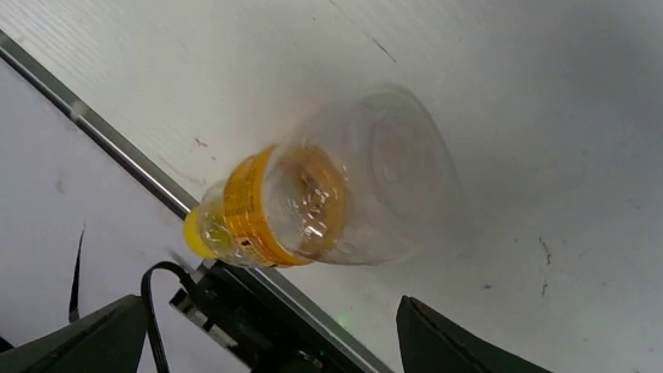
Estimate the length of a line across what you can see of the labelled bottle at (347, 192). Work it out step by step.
Physical size ≈ 12.6 cm
Opposite edges: (216, 258), (444, 144)
Size in the image = √((444 - 216)² + (258 - 144)²) = 255 px
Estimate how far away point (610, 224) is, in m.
0.188
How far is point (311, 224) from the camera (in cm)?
20.0
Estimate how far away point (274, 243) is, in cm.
20.2
